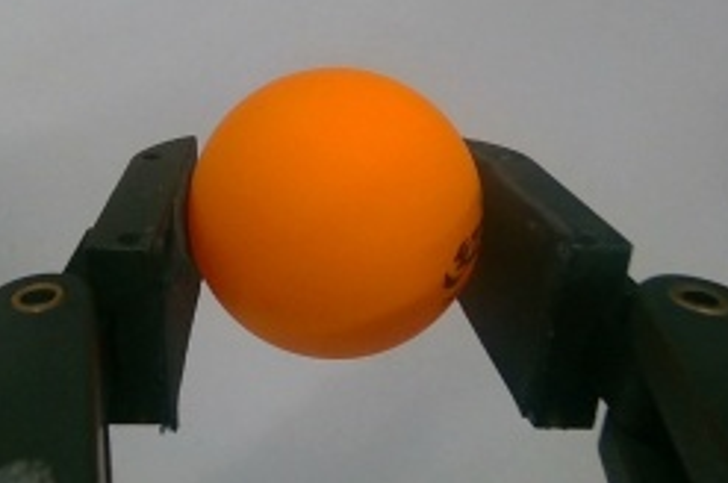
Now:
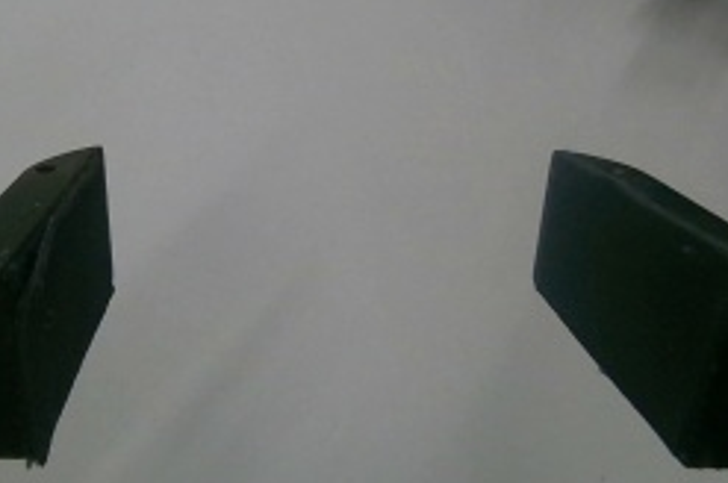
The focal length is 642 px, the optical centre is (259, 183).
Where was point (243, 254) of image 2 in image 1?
[510, 409]
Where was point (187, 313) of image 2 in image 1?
[463, 452]
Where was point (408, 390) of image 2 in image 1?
out of view
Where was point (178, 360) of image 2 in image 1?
out of view
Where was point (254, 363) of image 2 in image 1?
out of view
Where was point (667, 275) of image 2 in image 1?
on the gripper
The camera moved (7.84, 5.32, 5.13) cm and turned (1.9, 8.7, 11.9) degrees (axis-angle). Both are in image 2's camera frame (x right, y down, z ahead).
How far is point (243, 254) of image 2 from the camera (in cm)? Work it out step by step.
In image 1: (510, 409)
Lens distortion: small
Without the rotation = (510, 409) rotated by (-1.9, -8.7, -11.9) degrees = (447, 376)
Parallax in x = 447 - 243 = 204 px
Pixels from centre = 447 - 259 = 188 px
Depth = (focal length * move right - pixels from centre * move ahead) / parallax = (642 * 7.84 - 188 * 5.13) / 204 = (5033.28 - 964.44) / 204 = 4068.84 / 204 = 19.9 cm
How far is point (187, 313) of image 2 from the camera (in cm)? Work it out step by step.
In image 1: (463, 452)
Lens distortion: small
Without the rotation = (463, 452) rotated by (-1.9, -8.7, -11.9) degrees = (413, 429)
Parallax in x = 413 - 187 = 226 px
Pixels from centre = 413 - 259 = 154 px
Depth = (focal length * move right - pixels from centre * move ahead) / parallax = (642 * 7.84 - 154 * 5.13) / 226 = (5033.28 - 790.02) / 226 = 4243.26 / 226 = 18.8 cm
